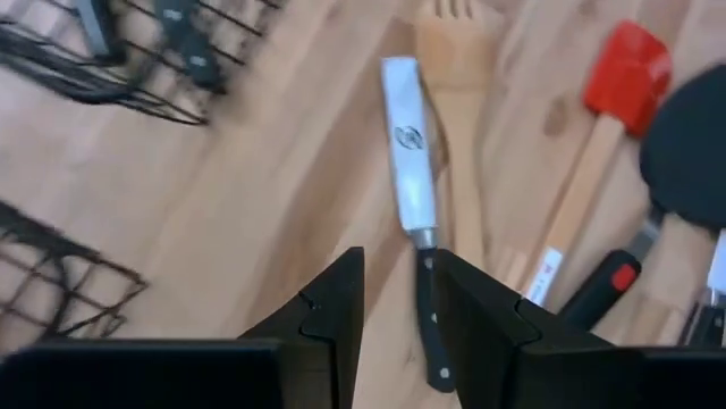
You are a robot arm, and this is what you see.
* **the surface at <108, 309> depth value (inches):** 9
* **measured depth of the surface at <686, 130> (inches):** 11
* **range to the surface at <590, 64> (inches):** 12
